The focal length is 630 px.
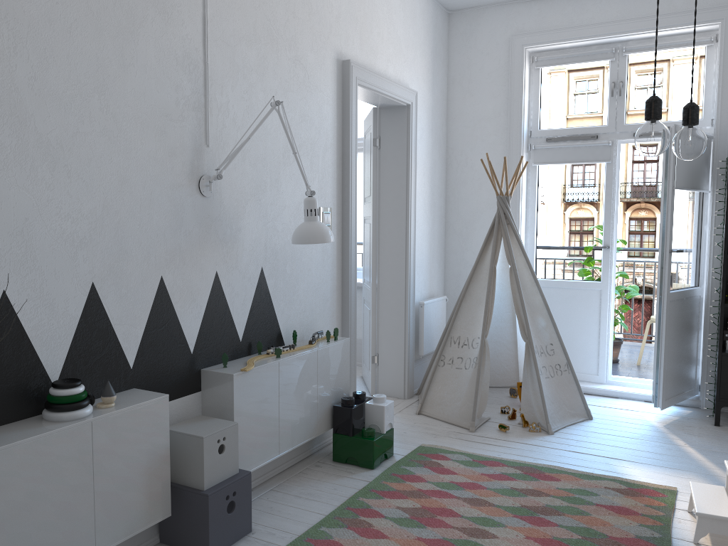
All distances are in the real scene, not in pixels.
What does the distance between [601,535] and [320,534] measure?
1.12 meters

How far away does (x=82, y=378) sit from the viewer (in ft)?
7.08

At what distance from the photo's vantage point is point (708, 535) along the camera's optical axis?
100.0 inches

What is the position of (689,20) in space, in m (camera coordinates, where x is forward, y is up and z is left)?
(4.17, 1.71, -2.15)

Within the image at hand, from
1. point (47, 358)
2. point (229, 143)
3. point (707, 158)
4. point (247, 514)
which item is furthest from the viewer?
point (707, 158)

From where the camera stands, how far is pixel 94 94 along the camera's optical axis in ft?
7.05

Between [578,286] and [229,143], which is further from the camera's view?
[578,286]

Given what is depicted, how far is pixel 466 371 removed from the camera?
406cm

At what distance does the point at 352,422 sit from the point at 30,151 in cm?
197

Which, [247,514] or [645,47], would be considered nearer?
[247,514]

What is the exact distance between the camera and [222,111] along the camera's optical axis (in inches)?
107

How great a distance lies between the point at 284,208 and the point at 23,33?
1.45 metres

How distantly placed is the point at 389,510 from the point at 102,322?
1.43 m

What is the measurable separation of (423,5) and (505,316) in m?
2.32

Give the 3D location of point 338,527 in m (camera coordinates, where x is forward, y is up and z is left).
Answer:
(2.57, -1.02, 0.11)

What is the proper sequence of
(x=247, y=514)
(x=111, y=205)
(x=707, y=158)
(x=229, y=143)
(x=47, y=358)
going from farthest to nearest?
(x=707, y=158), (x=229, y=143), (x=247, y=514), (x=111, y=205), (x=47, y=358)

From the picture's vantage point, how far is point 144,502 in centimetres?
220

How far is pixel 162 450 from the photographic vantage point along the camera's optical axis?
7.42 feet

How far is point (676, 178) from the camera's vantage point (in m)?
3.93

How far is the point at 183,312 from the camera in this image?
8.41 feet

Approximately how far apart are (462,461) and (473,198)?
234 centimetres

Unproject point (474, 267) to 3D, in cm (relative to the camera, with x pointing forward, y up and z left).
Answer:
(421, 7, -74)

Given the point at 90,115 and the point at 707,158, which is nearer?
the point at 90,115
